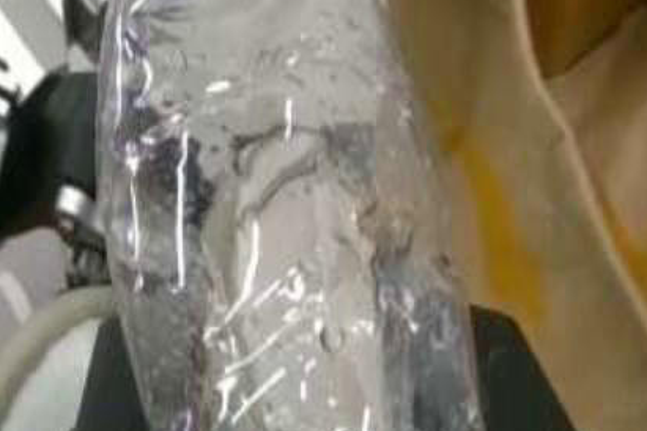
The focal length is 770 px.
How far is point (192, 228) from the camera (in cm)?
9.9
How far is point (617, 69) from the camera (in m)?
0.213
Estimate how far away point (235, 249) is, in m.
0.097
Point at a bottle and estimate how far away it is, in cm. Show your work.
Location: (296, 320)
Edge pixels: (119, 294), (451, 260)
Apparent size = sqrt((451 - 119)^2 + (294 - 260)^2) = 334 px
Physical size ≈ 4.4 cm
Distance from the camera = focal length * physical size / apparent size = 770 * 4.4 / 334 = 10.1 cm
